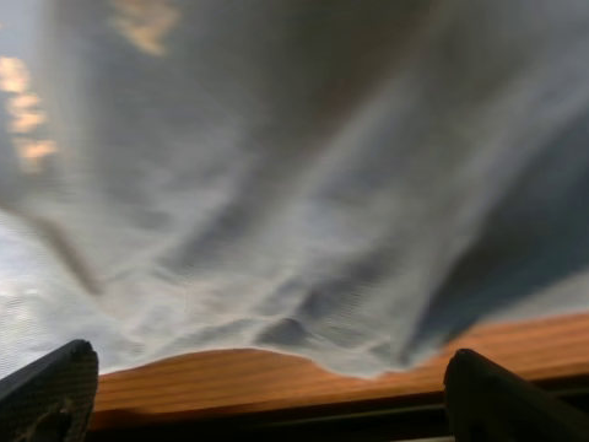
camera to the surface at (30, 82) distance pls Seen from the camera, the surface at (30, 82) lies at a depth of 0.078 m.
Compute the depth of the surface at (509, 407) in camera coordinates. The distance between the lens and the surface at (509, 407) is 0.072 m.
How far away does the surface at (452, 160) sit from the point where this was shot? The surface at (452, 160) has a depth from the camera of 0.092 m.
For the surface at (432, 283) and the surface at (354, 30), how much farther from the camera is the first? The extra depth of the surface at (432, 283) over the surface at (354, 30) is 0.049 m.
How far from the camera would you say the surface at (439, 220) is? The camera sees the surface at (439, 220) at a depth of 0.104 m.
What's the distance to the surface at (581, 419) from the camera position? The camera is separated from the surface at (581, 419) by 0.064 m.
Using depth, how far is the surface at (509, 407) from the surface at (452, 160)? The real-world distance between the surface at (509, 407) and the surface at (452, 160) is approximately 0.051 m.
